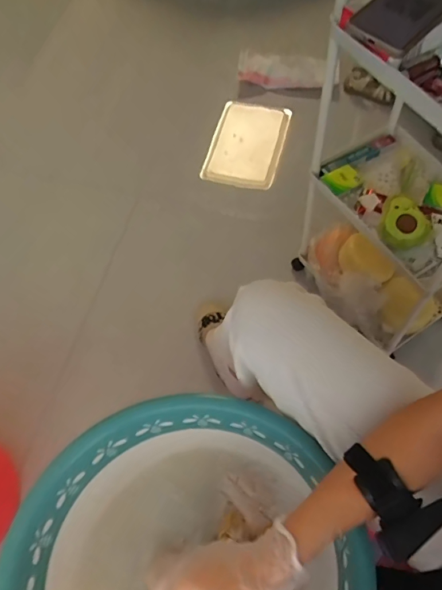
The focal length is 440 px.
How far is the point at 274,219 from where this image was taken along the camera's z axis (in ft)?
4.30

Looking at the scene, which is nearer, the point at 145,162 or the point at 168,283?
the point at 168,283

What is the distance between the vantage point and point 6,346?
1.80 m

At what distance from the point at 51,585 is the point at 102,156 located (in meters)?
1.78

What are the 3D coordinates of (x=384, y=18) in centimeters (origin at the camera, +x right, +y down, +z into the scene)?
(18.7, -30.7, 51.8)

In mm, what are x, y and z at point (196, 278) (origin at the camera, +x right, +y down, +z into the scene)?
(-74, -48, 1559)

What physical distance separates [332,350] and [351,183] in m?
0.41

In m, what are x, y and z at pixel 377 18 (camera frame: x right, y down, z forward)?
(0.181, -0.310, 0.524)

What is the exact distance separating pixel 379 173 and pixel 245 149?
1.778ft

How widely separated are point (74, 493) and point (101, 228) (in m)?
1.21

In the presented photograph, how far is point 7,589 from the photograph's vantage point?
1.418 feet

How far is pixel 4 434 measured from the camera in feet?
5.95

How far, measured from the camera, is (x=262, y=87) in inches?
50.40

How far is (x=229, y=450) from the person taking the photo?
560 mm

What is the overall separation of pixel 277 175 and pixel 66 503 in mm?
1010

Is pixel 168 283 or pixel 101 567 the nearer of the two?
pixel 101 567

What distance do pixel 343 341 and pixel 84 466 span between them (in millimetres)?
325

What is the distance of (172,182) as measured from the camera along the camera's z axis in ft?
4.49

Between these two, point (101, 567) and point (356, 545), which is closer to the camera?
point (356, 545)

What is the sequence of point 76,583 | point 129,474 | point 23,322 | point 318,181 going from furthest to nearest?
point 23,322
point 318,181
point 129,474
point 76,583

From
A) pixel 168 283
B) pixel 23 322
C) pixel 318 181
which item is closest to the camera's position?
pixel 318 181

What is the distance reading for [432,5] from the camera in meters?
0.55

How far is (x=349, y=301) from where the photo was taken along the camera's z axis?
35.08 inches
